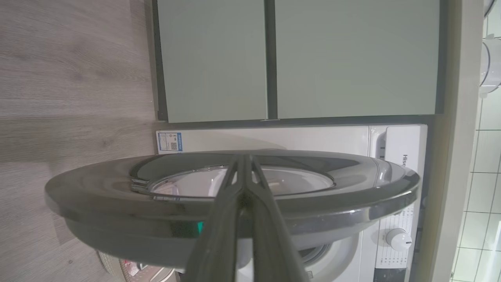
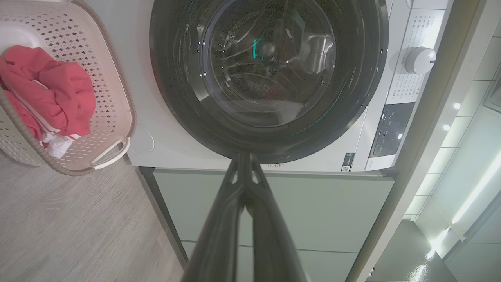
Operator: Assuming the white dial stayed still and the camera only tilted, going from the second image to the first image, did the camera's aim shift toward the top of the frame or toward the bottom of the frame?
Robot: toward the top of the frame
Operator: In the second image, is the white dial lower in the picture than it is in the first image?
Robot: no
